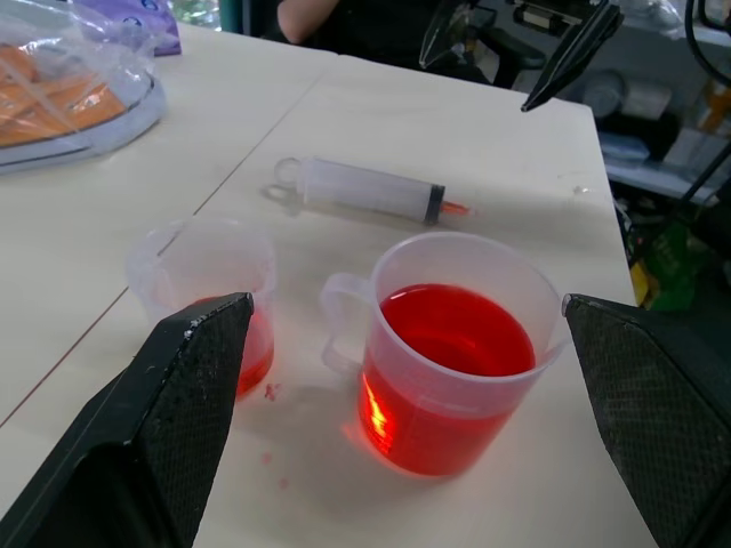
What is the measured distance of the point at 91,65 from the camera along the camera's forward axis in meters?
0.44

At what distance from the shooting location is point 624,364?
7.9 cm

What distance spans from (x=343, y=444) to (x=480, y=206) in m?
0.28

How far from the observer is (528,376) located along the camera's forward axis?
18.5cm

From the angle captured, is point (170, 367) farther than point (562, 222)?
No

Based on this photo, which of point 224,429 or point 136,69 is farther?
point 136,69

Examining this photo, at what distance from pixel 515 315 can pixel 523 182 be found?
0.29 m

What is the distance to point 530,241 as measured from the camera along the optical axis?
0.41 metres

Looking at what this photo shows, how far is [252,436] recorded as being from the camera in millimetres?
256

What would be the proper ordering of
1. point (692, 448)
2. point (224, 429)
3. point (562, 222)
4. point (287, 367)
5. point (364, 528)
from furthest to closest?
point (562, 222) → point (287, 367) → point (364, 528) → point (224, 429) → point (692, 448)

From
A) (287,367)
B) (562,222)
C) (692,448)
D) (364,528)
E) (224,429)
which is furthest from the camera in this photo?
(562,222)

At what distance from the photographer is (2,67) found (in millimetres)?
391

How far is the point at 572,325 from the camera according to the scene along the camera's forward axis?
10.0 cm

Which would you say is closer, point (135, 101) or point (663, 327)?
point (663, 327)

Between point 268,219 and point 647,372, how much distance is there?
354 mm

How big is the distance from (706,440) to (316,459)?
0.718ft

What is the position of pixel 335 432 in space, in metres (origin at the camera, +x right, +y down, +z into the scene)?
(-0.019, 0.091, 0.263)

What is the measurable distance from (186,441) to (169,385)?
0.034 feet

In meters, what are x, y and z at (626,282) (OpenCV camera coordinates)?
(0.225, 0.005, 0.388)

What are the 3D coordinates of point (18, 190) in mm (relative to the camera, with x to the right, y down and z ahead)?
(-308, -77, 392)

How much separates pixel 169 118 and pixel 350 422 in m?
0.42

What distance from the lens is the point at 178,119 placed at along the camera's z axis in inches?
20.07

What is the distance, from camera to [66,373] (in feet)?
0.89
